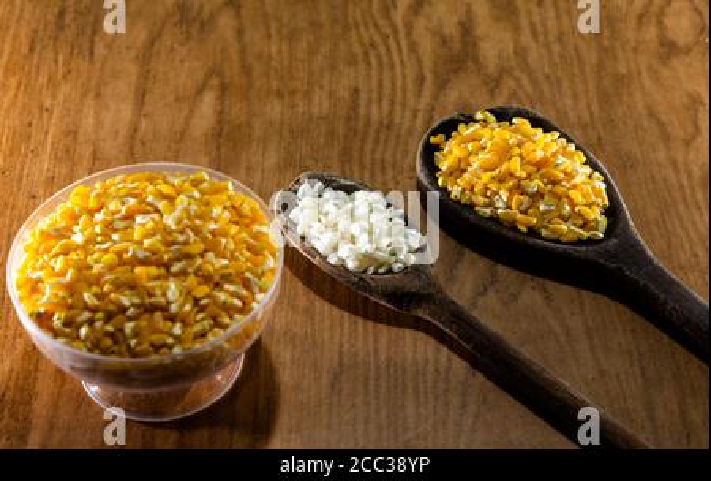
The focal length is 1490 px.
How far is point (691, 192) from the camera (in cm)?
70.7
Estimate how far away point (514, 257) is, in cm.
66.8
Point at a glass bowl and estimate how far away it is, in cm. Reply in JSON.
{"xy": [155, 372], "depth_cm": 57.2}
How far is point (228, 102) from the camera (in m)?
0.751
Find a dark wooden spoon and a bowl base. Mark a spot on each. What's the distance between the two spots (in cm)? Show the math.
Dark wooden spoon: pixel (457, 328), depth ≈ 62.6 cm
Bowl base: pixel (168, 397), depth ≈ 61.6 cm
Difference across the image ≈ 12.4 cm
Depth difference = 62.6 - 61.6 = 1.0 cm
Total distance = √(difference across the image² + depth difference²) = √(12.4² + 1.0²) = 12.4 cm
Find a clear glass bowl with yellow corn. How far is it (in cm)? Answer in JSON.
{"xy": [149, 284], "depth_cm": 57.4}
